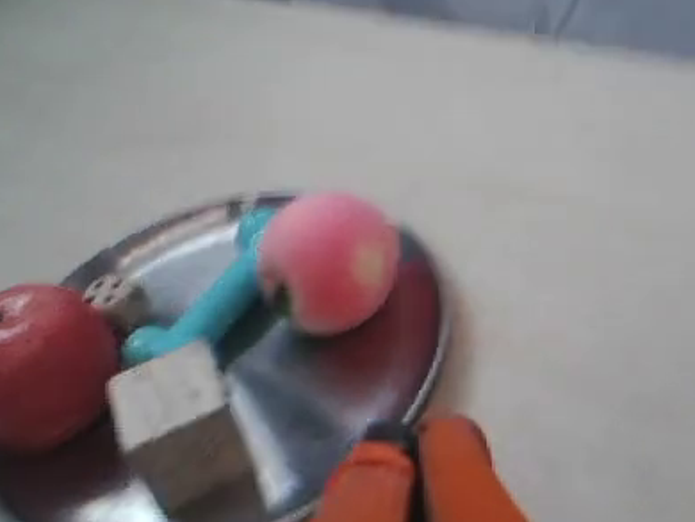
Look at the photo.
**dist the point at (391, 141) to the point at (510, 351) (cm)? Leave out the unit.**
22.2

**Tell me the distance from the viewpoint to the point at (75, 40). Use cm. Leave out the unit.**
88.3

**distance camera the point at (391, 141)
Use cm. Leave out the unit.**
62.9

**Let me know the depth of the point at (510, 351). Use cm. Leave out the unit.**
46.0

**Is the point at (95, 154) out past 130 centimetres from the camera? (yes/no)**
no

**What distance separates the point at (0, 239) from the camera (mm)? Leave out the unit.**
648

